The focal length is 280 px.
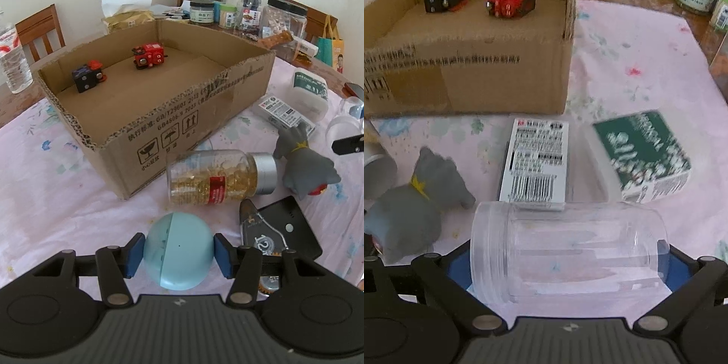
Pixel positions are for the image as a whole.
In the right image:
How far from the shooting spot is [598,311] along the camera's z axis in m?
0.162

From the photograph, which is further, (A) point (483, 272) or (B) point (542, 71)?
(B) point (542, 71)

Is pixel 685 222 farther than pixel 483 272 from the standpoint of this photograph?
Yes

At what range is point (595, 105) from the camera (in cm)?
24.8

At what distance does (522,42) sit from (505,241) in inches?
5.16

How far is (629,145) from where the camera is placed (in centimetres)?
17.6

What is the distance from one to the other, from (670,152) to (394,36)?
13.71 inches

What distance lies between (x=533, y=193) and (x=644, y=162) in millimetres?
76

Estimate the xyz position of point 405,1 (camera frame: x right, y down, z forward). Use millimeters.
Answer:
(-214, -260, 311)

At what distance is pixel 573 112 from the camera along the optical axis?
24.2cm

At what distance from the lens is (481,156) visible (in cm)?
21.8

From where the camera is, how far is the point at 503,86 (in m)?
0.206

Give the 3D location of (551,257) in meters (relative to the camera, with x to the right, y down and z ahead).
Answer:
(0.002, 0.030, 0.109)

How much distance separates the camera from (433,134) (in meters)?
0.227

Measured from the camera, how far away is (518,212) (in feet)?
0.382

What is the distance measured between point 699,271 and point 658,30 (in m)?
0.374

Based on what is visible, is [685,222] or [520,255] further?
[685,222]
